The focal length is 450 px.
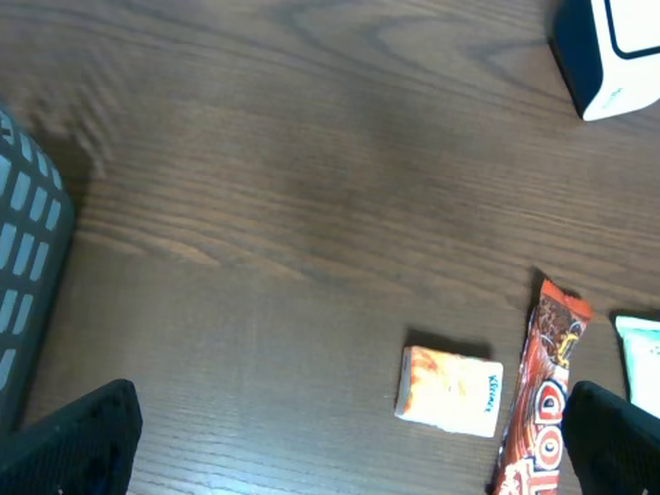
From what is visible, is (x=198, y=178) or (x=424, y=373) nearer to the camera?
(x=424, y=373)

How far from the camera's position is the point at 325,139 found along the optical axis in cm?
40.4

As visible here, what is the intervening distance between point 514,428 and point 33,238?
0.37 m

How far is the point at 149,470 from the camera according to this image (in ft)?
1.09

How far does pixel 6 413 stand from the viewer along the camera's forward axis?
1.030 ft

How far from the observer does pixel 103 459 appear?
0.09 metres

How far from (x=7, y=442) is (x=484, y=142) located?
41.3 cm

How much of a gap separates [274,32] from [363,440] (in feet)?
1.23

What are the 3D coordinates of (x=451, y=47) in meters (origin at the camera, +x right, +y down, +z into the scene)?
(0.121, -0.198, 0.435)

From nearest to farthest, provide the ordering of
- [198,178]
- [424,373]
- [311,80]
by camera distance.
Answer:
[424,373]
[198,178]
[311,80]

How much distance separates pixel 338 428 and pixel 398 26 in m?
0.38

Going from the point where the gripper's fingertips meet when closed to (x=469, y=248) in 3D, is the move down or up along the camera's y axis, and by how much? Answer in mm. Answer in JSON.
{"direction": "up", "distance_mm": 33}

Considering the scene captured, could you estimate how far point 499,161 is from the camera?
0.41 metres

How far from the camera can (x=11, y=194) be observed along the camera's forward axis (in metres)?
0.27

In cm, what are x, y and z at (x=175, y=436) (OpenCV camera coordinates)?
(-11.5, 14.2, 33.8)

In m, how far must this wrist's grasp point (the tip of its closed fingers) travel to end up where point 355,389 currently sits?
0.27

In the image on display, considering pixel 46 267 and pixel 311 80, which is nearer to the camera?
pixel 46 267

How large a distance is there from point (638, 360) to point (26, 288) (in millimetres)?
461

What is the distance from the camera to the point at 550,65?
436 millimetres

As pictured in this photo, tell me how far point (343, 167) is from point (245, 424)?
22.7cm

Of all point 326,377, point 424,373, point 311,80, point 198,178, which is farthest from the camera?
point 311,80

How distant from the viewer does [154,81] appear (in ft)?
1.34

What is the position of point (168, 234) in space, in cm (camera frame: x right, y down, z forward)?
(-13.3, -1.1, 37.6)

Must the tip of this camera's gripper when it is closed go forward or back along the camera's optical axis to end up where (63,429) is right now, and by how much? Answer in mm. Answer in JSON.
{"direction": "back", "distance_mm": 19}

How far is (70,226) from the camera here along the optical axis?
0.37 metres

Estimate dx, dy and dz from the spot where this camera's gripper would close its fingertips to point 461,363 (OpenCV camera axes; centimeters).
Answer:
(9.6, 5.3, 23.5)

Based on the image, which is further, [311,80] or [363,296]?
[311,80]
